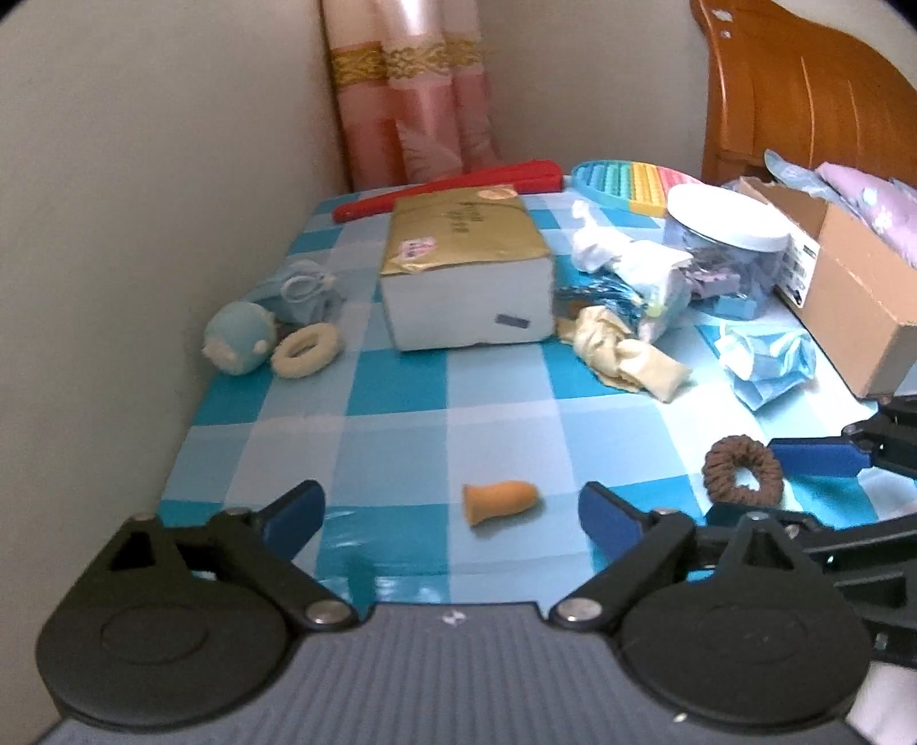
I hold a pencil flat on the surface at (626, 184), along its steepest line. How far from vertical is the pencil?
87°
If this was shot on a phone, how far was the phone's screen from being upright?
42°
